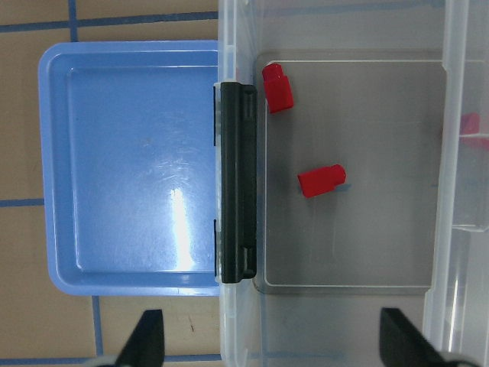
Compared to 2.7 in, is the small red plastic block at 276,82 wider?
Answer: no
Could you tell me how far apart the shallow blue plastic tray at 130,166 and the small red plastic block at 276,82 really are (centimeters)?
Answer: 22.7
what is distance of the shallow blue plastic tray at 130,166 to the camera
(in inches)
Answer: 19.2
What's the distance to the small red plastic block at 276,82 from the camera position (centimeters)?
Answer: 43.5
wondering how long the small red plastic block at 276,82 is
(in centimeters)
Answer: 6.0
